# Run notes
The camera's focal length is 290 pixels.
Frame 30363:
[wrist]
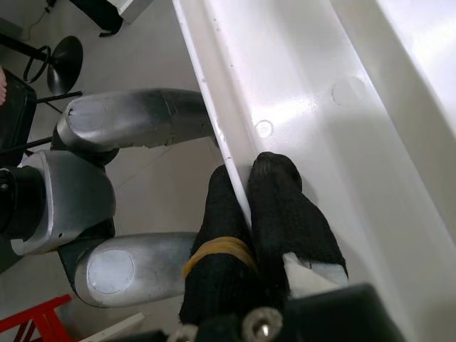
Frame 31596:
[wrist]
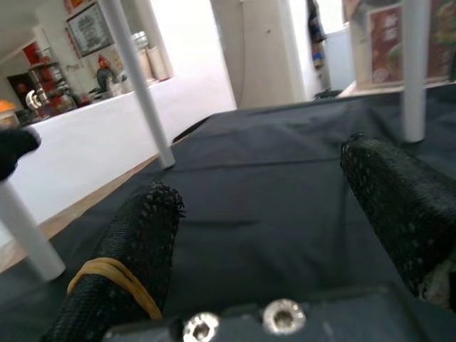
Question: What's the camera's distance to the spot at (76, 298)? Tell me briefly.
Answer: I'd say 6.0 cm.

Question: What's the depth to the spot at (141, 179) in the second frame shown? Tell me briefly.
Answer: It's roughly 51.2 cm from the lens.

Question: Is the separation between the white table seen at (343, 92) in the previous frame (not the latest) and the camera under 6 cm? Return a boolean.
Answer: False

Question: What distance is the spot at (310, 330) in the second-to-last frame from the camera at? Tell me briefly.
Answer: 4.7 cm or so.

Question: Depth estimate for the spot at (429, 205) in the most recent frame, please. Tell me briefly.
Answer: Around 6.1 cm.

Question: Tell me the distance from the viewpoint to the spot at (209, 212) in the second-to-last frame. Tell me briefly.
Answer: 7.3 cm.

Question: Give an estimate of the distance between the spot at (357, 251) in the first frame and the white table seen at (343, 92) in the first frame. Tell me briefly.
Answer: Around 7.0 cm, point to point.

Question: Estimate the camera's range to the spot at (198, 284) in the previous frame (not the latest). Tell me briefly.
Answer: Maybe 6.7 cm.

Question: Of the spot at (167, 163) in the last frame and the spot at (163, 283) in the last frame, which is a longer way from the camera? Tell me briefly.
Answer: The spot at (167, 163) in the last frame is further.

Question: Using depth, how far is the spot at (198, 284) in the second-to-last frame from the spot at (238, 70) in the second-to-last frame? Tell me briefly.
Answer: Looks like 11.1 cm.

